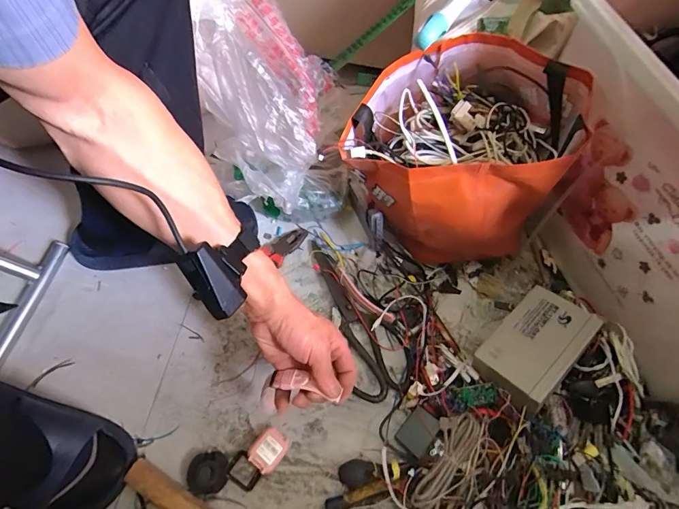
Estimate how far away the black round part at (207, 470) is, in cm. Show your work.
Edge pixels: (205, 451), (205, 496)
Actual span ≈ 5.6 cm
Span in the image = 496 - 451 = 45 px
Focal length ≈ 380 px
Depth = focal length × actual span / span in the image = 380 × 5.6 / 45 = 47.3 cm
